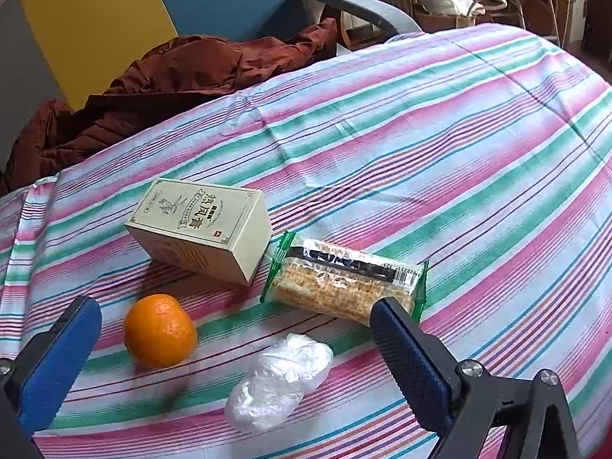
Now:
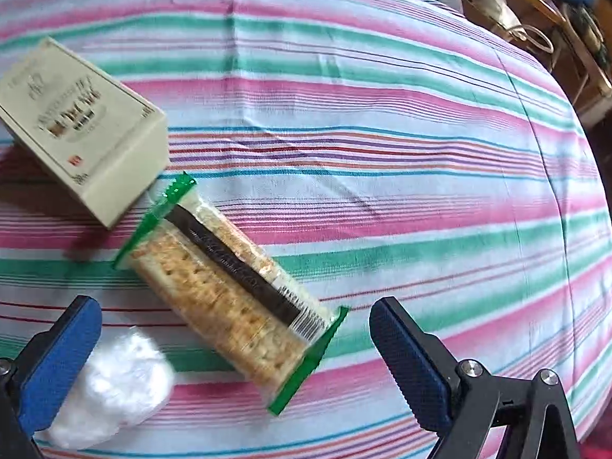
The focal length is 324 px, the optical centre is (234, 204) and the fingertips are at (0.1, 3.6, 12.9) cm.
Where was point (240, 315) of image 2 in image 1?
[358, 289]
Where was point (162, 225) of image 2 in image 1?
[285, 261]
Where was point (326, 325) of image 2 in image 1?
[418, 274]
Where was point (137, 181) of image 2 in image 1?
[257, 244]
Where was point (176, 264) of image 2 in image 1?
[304, 277]
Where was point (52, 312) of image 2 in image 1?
[225, 355]
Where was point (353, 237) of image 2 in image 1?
[412, 222]
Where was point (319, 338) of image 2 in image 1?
[417, 284]
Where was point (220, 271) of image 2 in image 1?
[335, 270]
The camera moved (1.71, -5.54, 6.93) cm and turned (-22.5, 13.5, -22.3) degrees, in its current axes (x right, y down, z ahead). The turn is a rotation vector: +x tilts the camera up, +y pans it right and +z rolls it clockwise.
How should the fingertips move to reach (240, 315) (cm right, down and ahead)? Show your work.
Match in image 1: (358, 289)
Lens distortion: small
Without the rotation = (358, 289) rotated by (22.5, -13.5, 22.3) degrees = (260, 184)
Parallax in y = 184 − 315 = -131 px
Pixels from centre = 184 − 204 = -20 px
Depth = (focal length × move down − pixels from centre × move ahead) / parallax = (324 × (-5.54) − (-20) × 6.93) / (-131) = (-1794.96 − (-138.6)) / (-131) = -1656.36 / (-131) = 12.6 cm
Right of the camera ≈ 0.2 cm
Down from the camera ≈ 4.5 cm
Offset = (right, down, depth) − fingertips = (0.2, 4.5, 12.6) − (0.1, 3.6, 12.9) = (0.1, 0.9, -0.3) cm
Between the fingers? yes
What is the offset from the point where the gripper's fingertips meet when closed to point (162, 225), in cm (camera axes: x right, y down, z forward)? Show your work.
Match in image 1: (285, 261)
Lens distortion: small
Without the rotation = (285, 261) rotated by (22.5, -13.5, 22.3) degrees = (209, 135)
Parallax in y = 135 − 225 = -90 px
Pixels from centre = 135 − 204 = -69 px
Depth = (focal length × move down − pixels from centre × move ahead) / parallax = (324 × (-5.54) − (-69) × 6.93) / (-90) = (-1794.96 − (-478.17)) / (-90) = -1316.79 / (-90) = 14.6 cm
Right of the camera = (x − centre x) × depth / focal length = (162 − 234) × 14.6 / 324 = -3.2 cm
Down from the camera = (y − centre y) × depth / focal length = (225 − 204) × 14.6 / 324 = 0.9 cm
Offset = (right, down, depth) − fingertips = (-3.2, 0.9, 14.6) − (0.1, 3.6, 12.9) = (-3.3, -2.7, 1.7) cm
Between the fingers? no
